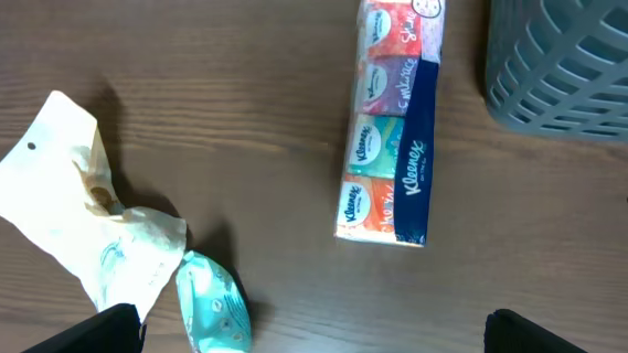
Q: If the small teal packet located at [213, 314] were moved slightly rightward in the frame, would it get farther from the pack located at [390, 132] in the image?
A: no
Q: To stop the cream paper packet located at [68, 210] from being pushed sideways into the small teal packet located at [213, 314], which side of the cream paper packet located at [68, 210] should a stopper go on, left or right, as the camera sees it?
A: right
Q: If fog creeps into the image from the bottom edge, which of the cream paper packet located at [68, 210] or the pack located at [390, 132] is swallowed first?
A: the cream paper packet
Q: In standard image coordinates, where y grows downward, which of the small teal packet located at [213, 314] or the pack located at [390, 132] has the larger y value?
A: the small teal packet
Q: From the camera's view, does putting your hand on the left side of the pack located at [390, 132] and pushing move the pack located at [390, 132] toward the cream paper packet located at [68, 210]?
A: no
